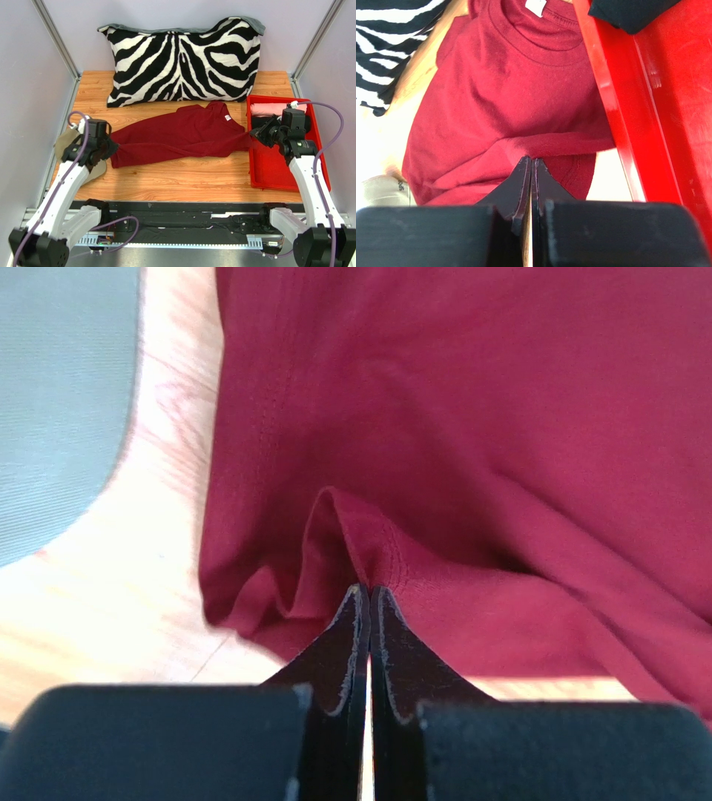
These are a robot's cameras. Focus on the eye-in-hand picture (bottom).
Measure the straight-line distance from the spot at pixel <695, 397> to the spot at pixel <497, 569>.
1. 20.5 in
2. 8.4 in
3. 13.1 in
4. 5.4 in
4.
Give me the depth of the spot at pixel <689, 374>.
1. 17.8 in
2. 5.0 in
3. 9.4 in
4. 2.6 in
3.
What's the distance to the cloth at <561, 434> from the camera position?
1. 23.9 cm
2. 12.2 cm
1.
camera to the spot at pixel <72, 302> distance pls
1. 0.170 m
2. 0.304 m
1.
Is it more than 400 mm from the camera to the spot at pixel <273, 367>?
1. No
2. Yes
1.
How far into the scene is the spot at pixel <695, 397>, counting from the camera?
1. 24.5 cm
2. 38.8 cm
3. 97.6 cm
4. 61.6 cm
1.
